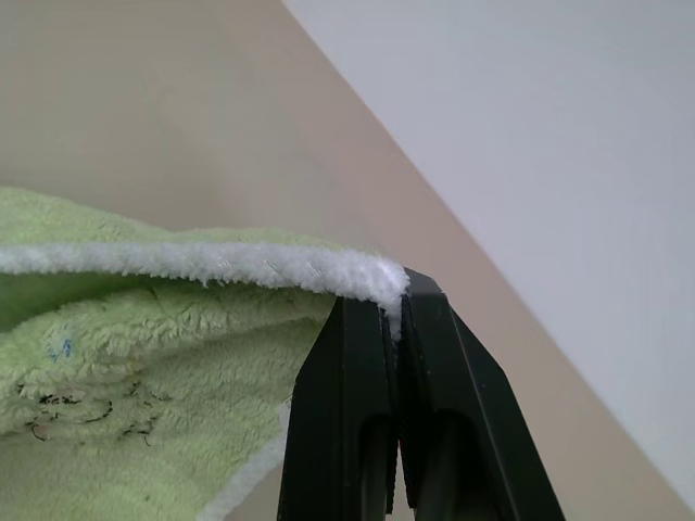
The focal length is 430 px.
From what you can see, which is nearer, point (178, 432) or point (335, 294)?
point (335, 294)

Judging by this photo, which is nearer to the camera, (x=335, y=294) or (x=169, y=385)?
(x=335, y=294)

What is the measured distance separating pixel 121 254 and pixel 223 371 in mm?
41

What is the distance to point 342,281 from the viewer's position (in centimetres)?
7.6

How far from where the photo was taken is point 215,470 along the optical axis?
129 millimetres

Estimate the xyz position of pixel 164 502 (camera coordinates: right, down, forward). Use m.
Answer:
(-0.056, 0.077, 0.134)

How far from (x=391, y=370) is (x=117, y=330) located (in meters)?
0.06

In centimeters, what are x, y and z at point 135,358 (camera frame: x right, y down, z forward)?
(-4.5, 2.2, 9.4)

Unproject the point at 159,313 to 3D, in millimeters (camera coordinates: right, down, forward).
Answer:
(-39, 11, 90)

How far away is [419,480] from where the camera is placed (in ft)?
0.22

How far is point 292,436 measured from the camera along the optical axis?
6.0cm

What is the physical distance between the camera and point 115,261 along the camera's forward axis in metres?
0.08

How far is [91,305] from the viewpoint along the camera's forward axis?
0.10m

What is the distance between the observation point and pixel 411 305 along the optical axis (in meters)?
0.07

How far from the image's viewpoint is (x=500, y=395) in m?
0.07

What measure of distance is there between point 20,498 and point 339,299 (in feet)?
0.47

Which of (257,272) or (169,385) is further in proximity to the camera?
(169,385)

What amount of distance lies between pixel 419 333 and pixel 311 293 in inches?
0.98

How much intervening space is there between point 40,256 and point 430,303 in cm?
8.1

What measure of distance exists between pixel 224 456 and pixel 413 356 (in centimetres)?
8.5

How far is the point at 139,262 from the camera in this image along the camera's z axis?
8.2 centimetres
